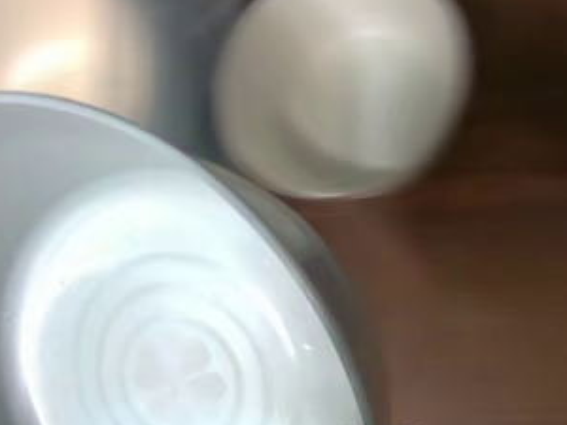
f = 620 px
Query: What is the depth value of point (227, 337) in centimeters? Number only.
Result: 14.1
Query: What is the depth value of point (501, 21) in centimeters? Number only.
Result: 31.4
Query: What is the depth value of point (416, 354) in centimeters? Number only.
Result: 29.0
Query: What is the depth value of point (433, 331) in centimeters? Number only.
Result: 29.0
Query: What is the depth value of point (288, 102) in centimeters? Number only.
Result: 34.5
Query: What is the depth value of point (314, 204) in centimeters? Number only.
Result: 33.2
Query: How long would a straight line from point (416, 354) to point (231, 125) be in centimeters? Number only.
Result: 14.9
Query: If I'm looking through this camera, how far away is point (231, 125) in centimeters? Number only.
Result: 32.6
